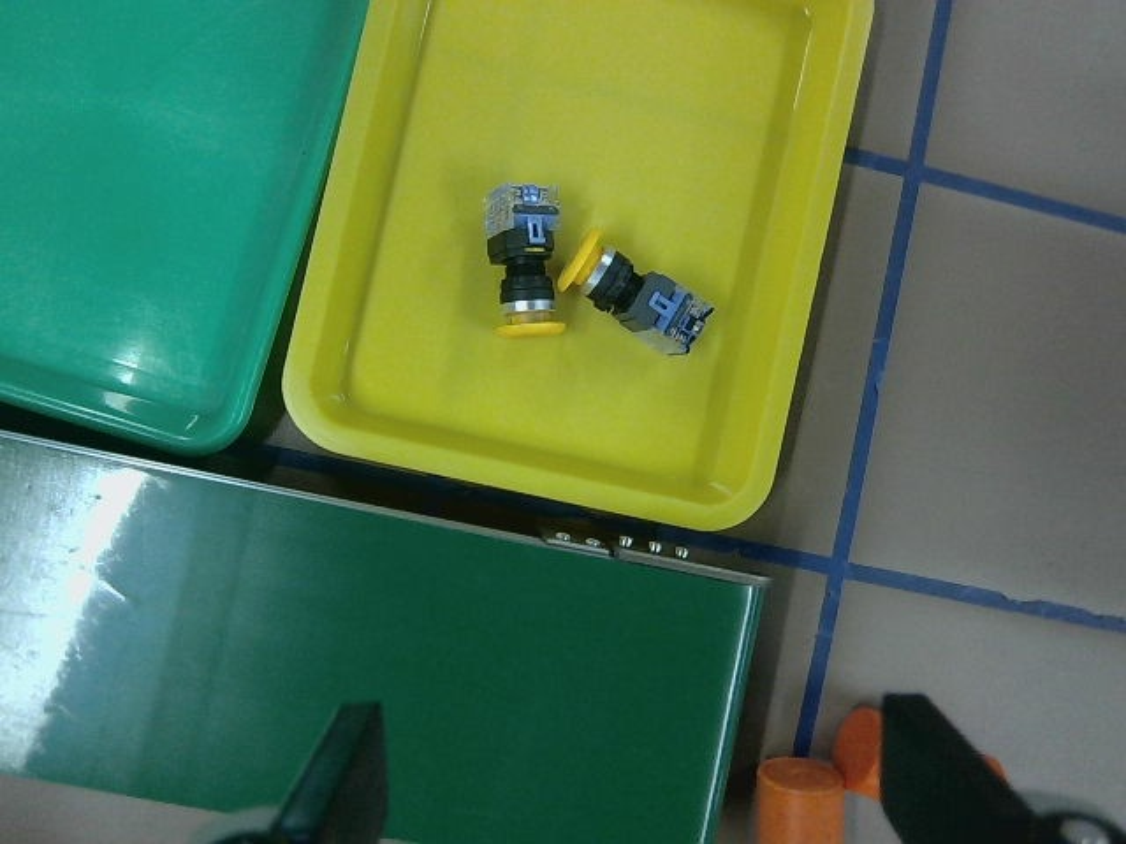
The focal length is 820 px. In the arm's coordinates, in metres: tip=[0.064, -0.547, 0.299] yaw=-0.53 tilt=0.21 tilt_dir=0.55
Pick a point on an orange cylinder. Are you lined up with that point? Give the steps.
Orange cylinder: pixel (799, 792)
Going straight down, the gripper lands at: (547, 577)
Gap right in the picture ≈ 0.136 m
Gap up in the picture ≈ -0.121 m
Picture right, in the arm's axes = (cos(yaw), sin(yaw)) = (cos(-0.53), sin(-0.53)) = (0.863, -0.506)
Picture up, in the arm's axes = (-sin(yaw), cos(yaw)) = (0.506, 0.863)
Move = gap right * picture right + gap up * picture up = 0.136 * (0.863, -0.506) + (-0.121) * (0.506, 0.863) = (0.056, -0.173) m
New position = tip + move = (0.064, -0.547) + (0.056, -0.173) = (0.120, -0.720) m
Length of the move = sqrt(0.056^2 + (-0.173)^2) = 0.182 m
Lined up (within 0.02 m)? 0.182 >= 0.02, so no
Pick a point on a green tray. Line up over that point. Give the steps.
Green tray: pixel (169, 123)
Going straight down, the gripper lands at: (547, 577)
Gap right in the picture ≈ -0.196 m
Gap up in the picture ≈ 0.242 m
Picture right, in the arm's axes = (cos(yaw), sin(yaw)) = (cos(-0.53), sin(-0.53)) = (0.863, -0.506)
Picture up, in the arm's axes = (-sin(yaw), cos(yaw)) = (0.506, 0.863)
Move = gap right * picture right + gap up * picture up = -0.196 * (0.863, -0.506) + 0.242 * (0.506, 0.863) = (-0.047, 0.308) m
New position = tip + move = (0.064, -0.547) + (-0.047, 0.308) = (0.017, -0.239) m
Length of the move = sqrt((-0.047)^2 + 0.308^2) = 0.312 m
Lined up before the move (within 0.02 m)? 0.312 >= 0.02, so no
